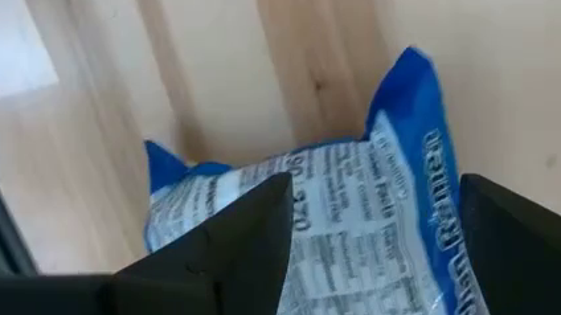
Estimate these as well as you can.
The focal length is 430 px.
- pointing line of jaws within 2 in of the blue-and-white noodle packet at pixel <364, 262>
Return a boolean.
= true
